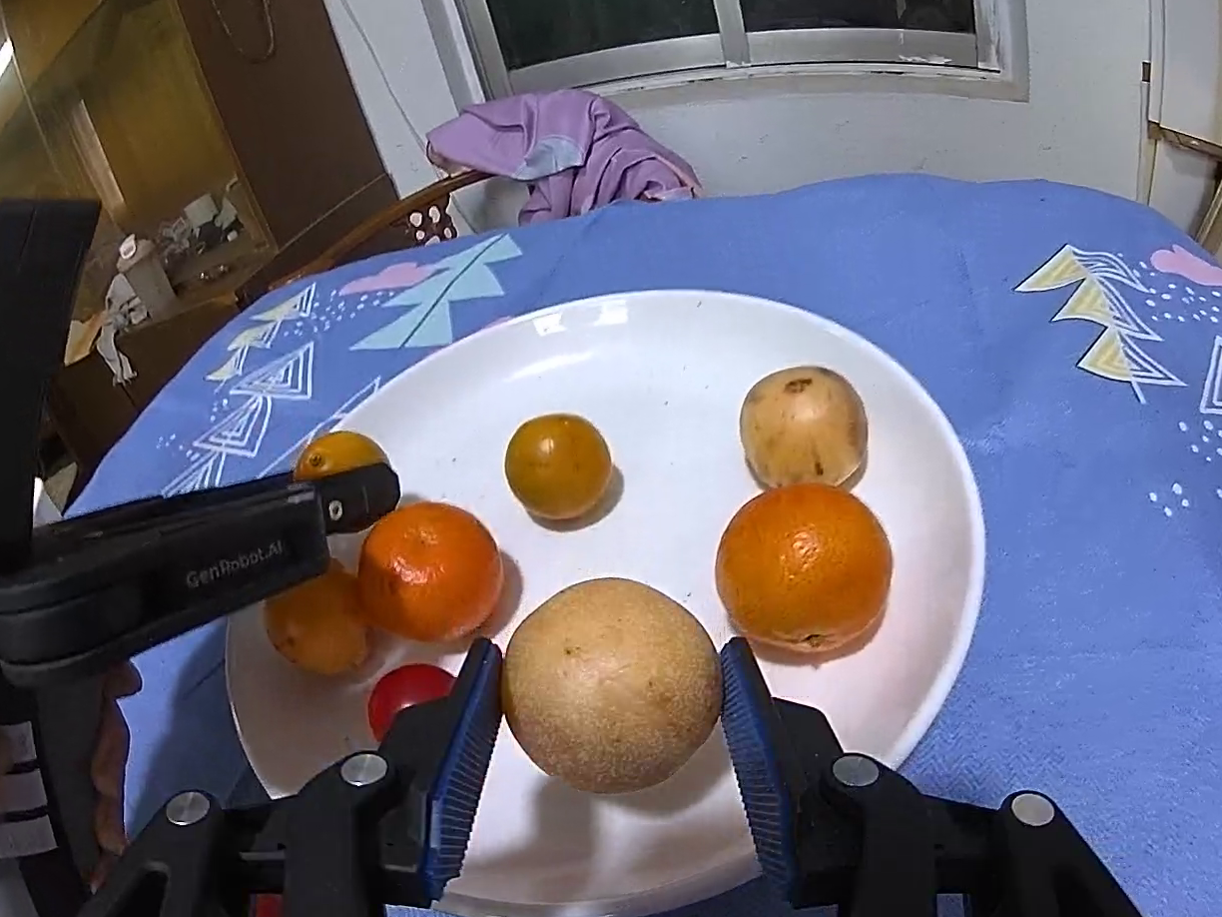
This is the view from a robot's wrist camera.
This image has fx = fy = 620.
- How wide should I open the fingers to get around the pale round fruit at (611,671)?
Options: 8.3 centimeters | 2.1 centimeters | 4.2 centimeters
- 4.2 centimeters
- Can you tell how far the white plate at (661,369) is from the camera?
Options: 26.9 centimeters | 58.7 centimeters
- 26.9 centimeters
